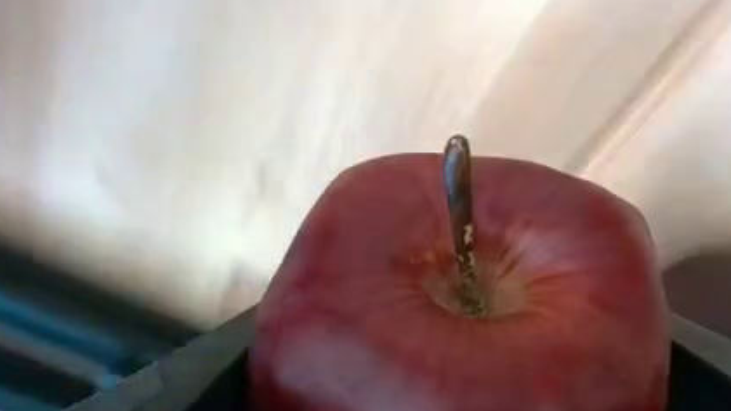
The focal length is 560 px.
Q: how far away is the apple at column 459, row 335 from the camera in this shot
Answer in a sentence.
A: Its depth is about 7.6 cm.
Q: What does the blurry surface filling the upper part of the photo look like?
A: Pale, light-coloured wood
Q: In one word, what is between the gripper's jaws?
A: Apple
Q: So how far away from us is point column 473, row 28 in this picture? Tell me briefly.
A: Close to 14.8 cm.
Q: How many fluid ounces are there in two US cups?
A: There are 16 US fluid ounces in two US cups.
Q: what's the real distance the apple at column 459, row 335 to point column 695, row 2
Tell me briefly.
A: About 11.4 cm, straight-line.
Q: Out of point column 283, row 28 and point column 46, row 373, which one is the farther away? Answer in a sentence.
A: Point column 46, row 373 is more distant.
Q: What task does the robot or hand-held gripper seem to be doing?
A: It seems to be picking up or moving a piece of fruit.
